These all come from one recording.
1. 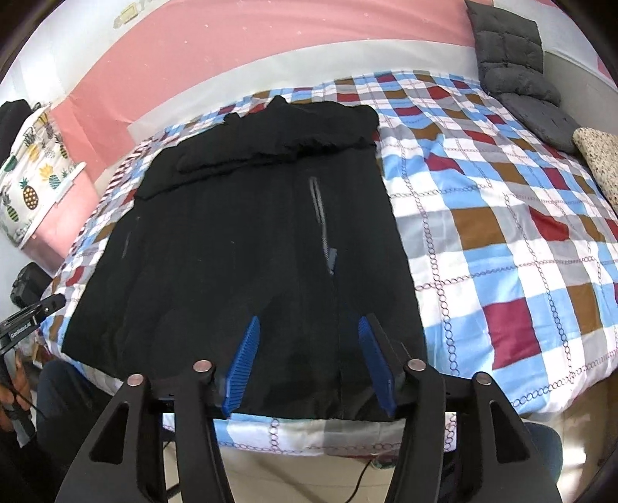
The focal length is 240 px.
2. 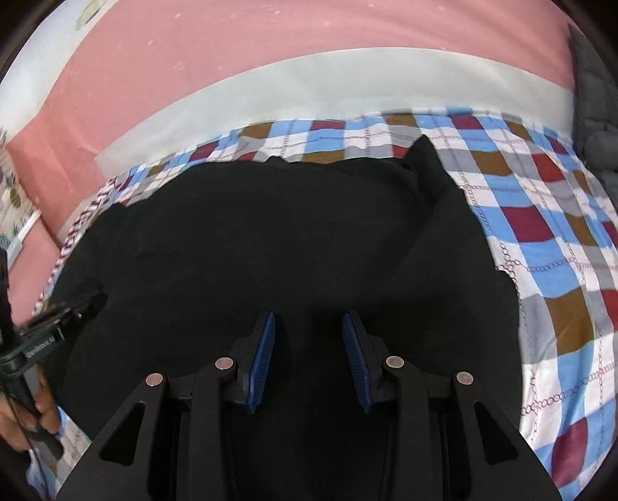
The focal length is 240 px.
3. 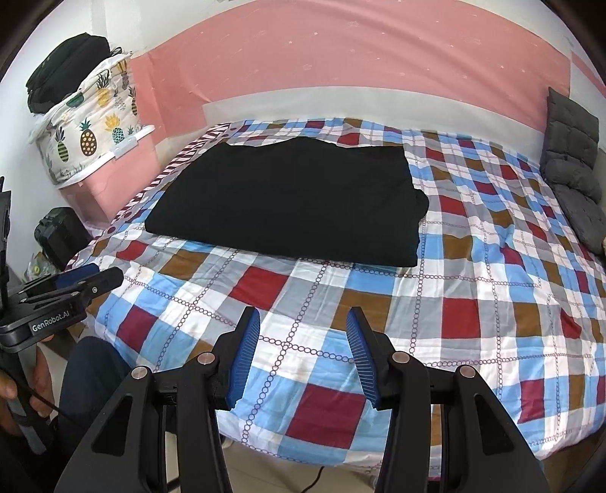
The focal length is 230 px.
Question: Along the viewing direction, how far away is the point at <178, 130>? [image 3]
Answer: The camera is 105.3 centimeters from the point at <178, 130>.

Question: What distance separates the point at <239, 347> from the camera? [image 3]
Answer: 8.5 centimeters or so.

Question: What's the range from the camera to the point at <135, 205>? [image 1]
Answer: That's 40.1 centimeters.

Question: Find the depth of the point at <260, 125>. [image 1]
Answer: I'd say 37.8 centimeters.

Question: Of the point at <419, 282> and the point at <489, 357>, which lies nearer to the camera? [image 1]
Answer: The point at <489, 357> is nearer the lens.

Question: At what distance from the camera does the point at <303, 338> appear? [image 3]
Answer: Roughly 29.4 centimeters.

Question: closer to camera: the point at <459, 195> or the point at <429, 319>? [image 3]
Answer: Should be the point at <429, 319>.

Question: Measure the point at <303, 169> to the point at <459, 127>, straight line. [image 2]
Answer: Approximately 40.5 centimeters.

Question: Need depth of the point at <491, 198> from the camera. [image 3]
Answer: Depth: 47.1 centimeters.

